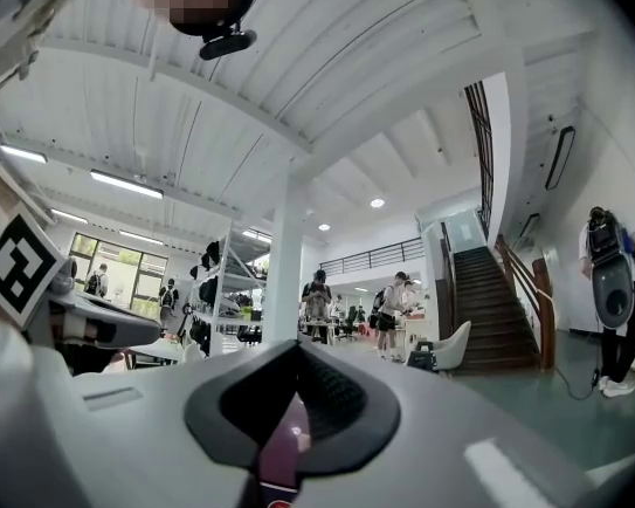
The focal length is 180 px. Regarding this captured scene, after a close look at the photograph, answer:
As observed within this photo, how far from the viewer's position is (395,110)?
44.01 inches

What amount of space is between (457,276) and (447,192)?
333.0 centimetres

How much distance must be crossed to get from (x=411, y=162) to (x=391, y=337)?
18.655 ft

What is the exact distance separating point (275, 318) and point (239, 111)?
179.3 centimetres

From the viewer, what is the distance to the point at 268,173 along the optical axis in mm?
2173

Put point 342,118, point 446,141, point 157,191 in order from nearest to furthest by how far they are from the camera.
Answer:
1. point 342,118
2. point 157,191
3. point 446,141

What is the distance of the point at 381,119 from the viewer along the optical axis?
3.982ft

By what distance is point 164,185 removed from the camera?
2.088m

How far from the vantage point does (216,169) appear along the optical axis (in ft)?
6.565

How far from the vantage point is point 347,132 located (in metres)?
1.358

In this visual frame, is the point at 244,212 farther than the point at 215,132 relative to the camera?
Yes

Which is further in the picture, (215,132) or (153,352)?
(215,132)

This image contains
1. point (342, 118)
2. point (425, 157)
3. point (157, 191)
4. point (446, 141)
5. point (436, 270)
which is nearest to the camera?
point (342, 118)

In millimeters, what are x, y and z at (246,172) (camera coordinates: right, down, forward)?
(-943, -1100, 2120)

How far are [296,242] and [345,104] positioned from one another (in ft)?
4.570

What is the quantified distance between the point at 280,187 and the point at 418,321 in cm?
278.4

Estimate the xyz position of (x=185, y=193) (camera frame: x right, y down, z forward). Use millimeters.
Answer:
(-2128, -993, 2322)

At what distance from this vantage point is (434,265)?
240.8 cm

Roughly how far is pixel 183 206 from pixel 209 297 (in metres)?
2.556

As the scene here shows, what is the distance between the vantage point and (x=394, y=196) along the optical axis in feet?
21.990

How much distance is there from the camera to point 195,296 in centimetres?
251.5

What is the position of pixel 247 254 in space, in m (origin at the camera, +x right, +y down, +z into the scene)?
(-0.883, 0.007, 2.106)
